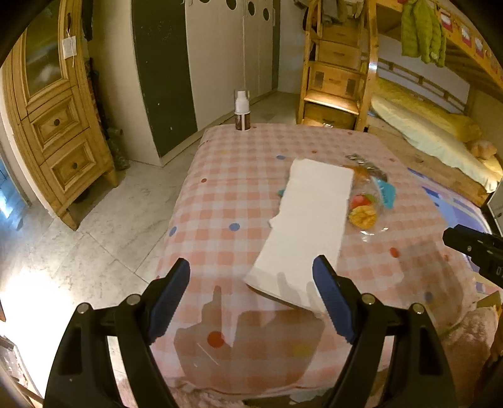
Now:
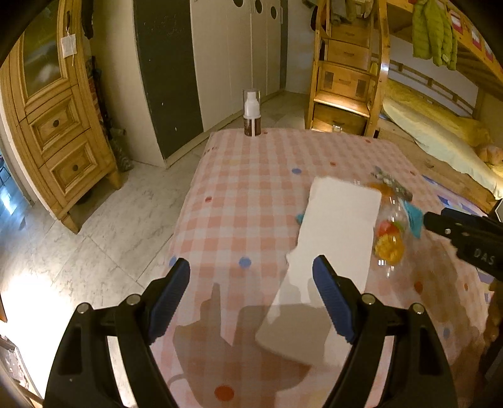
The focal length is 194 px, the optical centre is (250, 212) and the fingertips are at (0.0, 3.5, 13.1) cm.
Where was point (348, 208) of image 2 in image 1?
[323, 184]
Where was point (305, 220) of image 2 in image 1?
[285, 195]
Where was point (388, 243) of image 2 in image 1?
[361, 212]
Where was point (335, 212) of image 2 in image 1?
[311, 187]
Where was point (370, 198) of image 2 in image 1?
[343, 175]
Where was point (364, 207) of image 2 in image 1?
[337, 183]
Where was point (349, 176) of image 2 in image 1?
[327, 160]
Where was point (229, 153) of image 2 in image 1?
[221, 146]
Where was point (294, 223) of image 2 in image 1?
[276, 198]
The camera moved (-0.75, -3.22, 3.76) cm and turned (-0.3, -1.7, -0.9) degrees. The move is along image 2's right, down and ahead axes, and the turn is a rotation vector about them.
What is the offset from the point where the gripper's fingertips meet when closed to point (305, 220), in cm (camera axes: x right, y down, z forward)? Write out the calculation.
Match in image 1: (285, 195)
Lens distortion: small
Without the rotation = (285, 195) rotated by (0.3, 1.7, 0.9) degrees = (291, 194)
Parallax in y = 194 − 220 = -26 px
Pixels from centre = 194 − 212 = -18 px
Depth = (focal length × move down − pixels from centre × move ahead) / parallax = (194 × (-3.22) − (-18) × 3.76) / (-26) = (-624.68 − (-67.68)) / (-26) = -557 / (-26) = 21.4 cm
Right of the camera = (x − centre x) × depth / focal length = (305 − 250) × 21.4 / 194 = 6.1 cm
Down from the camera = (y − centre y) × depth / focal length = (220 − 212) × 21.4 / 194 = 0.9 cm
From the fingertips = (right, down, depth) − fingertips = (6.1, 0.9, 21.4) − (0.0, 3.5, 13.1) = (6.1, -2.6, 8.3) cm
If I closed now, would that point be between the fingertips? no
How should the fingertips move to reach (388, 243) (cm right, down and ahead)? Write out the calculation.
Match in image 1: (361, 212)
Lens distortion: too large to triangulate
Depth by eye ≈ 17.3 cm
Right of the camera ≈ 15.2 cm
Down from the camera ≈ 3.5 cm
From the fingertips = (right, down, depth) − fingertips = (15.2, 3.5, 17.3) − (0.0, 3.5, 13.1) = (15.2, 0.0, 4.2) cm
If I closed now, would that point be between the fingertips? no
